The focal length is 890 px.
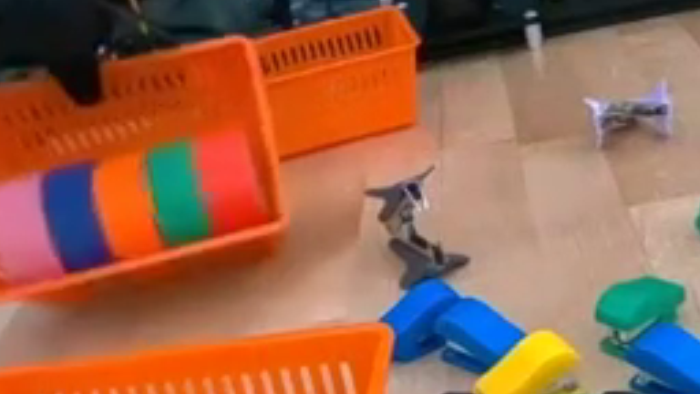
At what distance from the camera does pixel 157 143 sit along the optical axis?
48.1cm

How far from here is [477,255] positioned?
1.441ft

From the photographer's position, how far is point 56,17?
0.370 m

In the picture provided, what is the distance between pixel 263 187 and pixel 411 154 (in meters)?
0.146

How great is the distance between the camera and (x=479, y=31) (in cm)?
72.1

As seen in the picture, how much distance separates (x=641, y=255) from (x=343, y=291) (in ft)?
0.478

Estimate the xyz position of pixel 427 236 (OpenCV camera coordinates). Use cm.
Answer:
(4.2, 2.2, 47.0)

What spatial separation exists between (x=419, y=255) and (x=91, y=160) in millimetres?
173

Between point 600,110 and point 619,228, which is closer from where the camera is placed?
point 619,228

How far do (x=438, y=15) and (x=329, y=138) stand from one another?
178 millimetres

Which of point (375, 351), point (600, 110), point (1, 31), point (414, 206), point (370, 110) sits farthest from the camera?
point (370, 110)

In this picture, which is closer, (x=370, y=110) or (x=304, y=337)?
(x=304, y=337)

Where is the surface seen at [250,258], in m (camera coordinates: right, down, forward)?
(-0.053, 0.035, 0.497)

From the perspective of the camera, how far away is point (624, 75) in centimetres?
61.3

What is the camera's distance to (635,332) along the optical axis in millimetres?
334

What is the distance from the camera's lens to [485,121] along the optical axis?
1.952ft

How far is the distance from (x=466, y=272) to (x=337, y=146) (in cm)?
21.0

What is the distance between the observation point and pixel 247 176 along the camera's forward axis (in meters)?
0.451

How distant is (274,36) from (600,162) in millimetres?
274

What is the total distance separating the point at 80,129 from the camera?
48.2 centimetres

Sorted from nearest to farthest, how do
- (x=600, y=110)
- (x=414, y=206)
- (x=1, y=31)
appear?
1. (x=1, y=31)
2. (x=414, y=206)
3. (x=600, y=110)

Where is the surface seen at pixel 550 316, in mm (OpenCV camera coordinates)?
(88, 52, 376)

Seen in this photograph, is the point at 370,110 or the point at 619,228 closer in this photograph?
the point at 619,228
